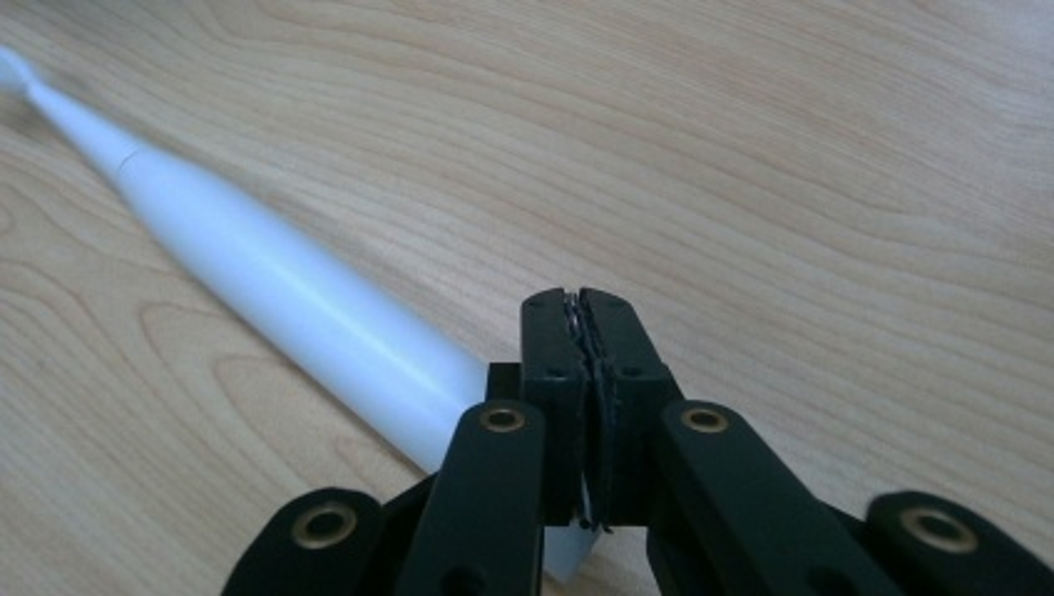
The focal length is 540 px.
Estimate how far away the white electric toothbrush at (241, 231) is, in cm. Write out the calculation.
Real size ≈ 2.4 cm
Opposite edges: (202, 278), (263, 206)
Size in the image = sqrt((263 - 202)^2 + (278 - 206)^2) = 94 px
Distance from the camera = focal length * real size / size in the image = 540 * 2.4 / 94 = 13.8 cm
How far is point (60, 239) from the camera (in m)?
0.152
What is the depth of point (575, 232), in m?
0.148
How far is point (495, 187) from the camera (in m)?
0.156
